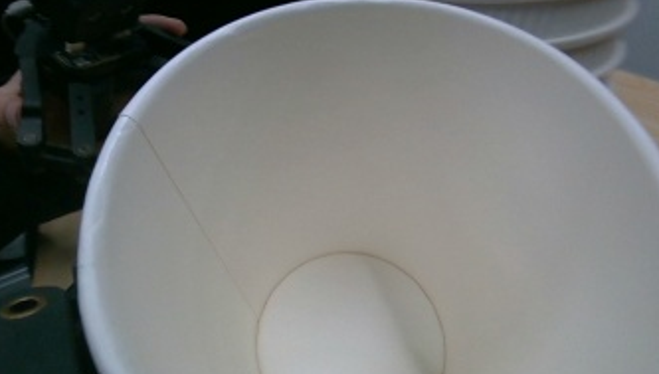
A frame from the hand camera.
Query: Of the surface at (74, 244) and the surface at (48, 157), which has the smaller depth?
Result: The surface at (48, 157)
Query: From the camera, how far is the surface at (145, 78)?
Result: About 24.0 centimeters
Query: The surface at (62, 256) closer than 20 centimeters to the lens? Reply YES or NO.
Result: NO
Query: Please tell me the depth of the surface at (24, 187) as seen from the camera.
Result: About 30.1 centimeters
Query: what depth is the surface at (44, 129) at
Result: About 20.0 centimeters
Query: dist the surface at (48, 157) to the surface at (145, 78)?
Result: About 7.3 centimeters
